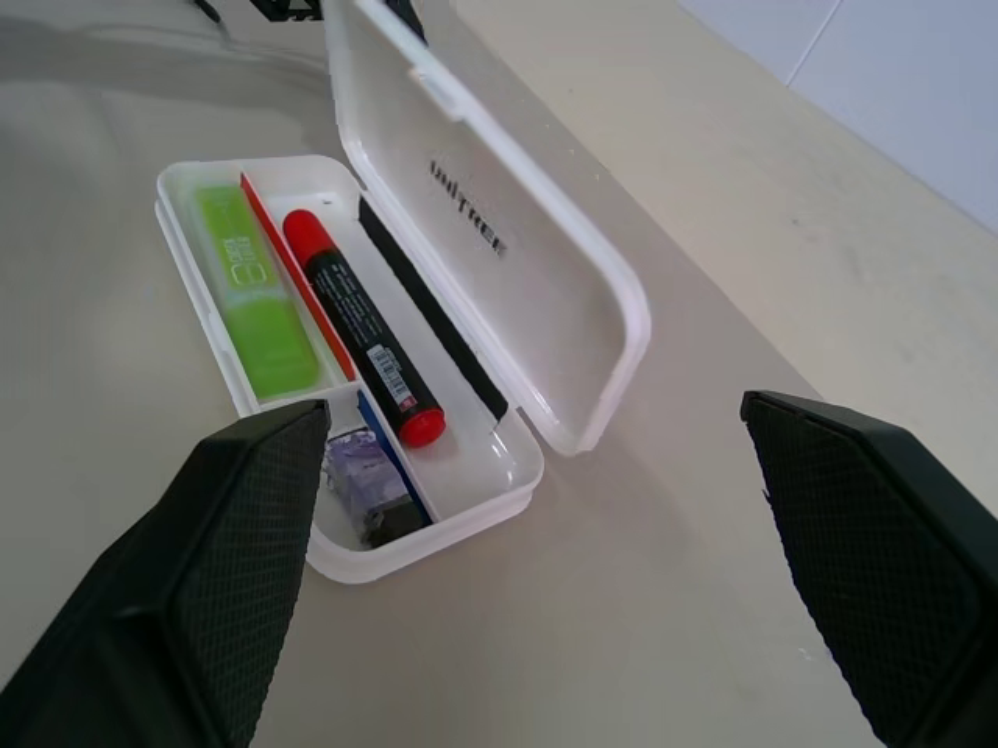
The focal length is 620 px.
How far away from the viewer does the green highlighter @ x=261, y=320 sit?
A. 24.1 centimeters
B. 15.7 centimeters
A
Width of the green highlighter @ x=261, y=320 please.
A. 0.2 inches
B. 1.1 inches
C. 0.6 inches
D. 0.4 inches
B
